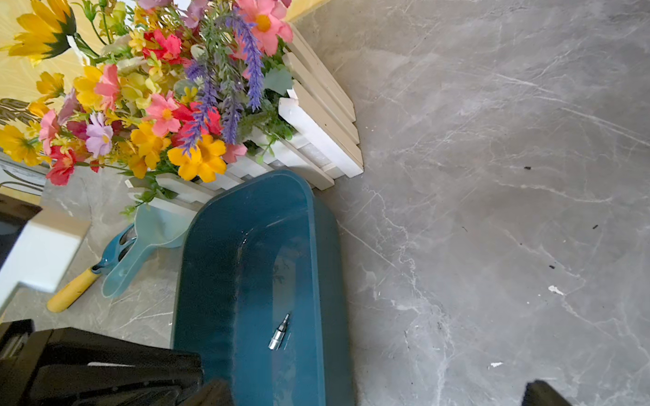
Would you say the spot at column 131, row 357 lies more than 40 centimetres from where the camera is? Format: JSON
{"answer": false}
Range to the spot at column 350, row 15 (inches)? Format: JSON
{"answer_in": 17.4}
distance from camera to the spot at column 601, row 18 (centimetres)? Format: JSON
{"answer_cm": 25.1}
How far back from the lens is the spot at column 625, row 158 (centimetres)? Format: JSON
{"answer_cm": 20.8}
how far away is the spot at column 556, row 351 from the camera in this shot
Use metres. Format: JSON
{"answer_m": 0.195}
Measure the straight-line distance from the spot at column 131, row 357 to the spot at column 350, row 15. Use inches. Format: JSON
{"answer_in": 17.0}
